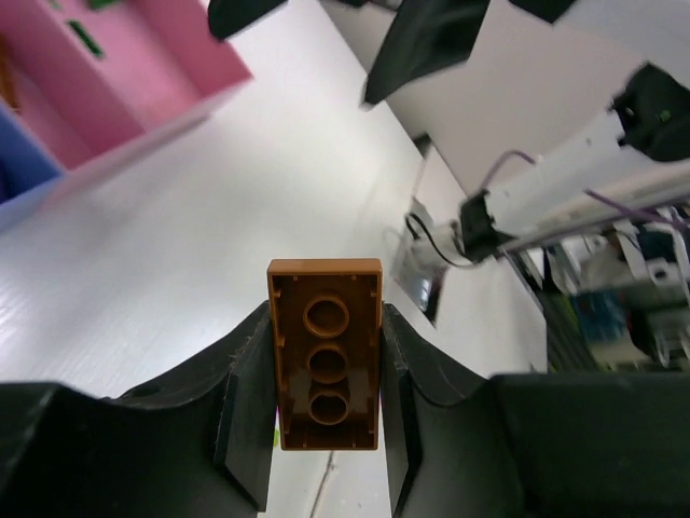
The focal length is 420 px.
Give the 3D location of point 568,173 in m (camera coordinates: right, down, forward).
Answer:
(0.257, -0.101, 0.491)

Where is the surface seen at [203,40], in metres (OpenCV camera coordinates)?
(-0.142, -0.212, 0.406)

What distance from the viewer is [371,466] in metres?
0.482

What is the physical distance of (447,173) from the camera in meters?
0.928

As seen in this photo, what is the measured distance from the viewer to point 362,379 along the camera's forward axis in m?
0.136

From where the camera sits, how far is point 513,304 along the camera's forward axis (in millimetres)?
1017

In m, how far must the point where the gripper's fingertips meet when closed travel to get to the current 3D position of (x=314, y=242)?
0.382

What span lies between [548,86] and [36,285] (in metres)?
0.825

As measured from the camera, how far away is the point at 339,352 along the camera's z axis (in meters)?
0.129

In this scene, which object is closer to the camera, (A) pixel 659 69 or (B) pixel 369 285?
(B) pixel 369 285

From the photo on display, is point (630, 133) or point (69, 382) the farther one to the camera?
point (630, 133)

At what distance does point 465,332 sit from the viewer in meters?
0.772

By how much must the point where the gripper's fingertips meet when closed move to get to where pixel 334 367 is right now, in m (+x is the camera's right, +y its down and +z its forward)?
(0.002, 0.016, -0.015)

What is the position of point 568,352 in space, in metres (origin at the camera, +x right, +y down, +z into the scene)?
(2.096, 0.885, 4.005)

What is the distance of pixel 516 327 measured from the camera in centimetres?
98.4

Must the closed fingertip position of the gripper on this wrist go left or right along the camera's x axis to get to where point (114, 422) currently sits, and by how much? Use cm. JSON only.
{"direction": "left", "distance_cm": 1.8}

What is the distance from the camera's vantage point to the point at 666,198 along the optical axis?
71.5 cm

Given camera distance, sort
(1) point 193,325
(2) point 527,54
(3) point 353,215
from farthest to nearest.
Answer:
(2) point 527,54 → (3) point 353,215 → (1) point 193,325

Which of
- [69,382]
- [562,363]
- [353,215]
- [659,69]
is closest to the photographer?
[69,382]

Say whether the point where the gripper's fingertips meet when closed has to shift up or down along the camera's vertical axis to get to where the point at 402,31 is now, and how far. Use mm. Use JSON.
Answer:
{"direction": "up", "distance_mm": 109}

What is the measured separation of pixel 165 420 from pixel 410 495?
0.165 feet

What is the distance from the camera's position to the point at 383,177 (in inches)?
28.13

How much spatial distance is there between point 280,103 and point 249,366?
52.3cm

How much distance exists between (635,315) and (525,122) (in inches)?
177.87

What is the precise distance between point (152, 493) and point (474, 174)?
95.2 centimetres

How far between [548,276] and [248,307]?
5.231 feet
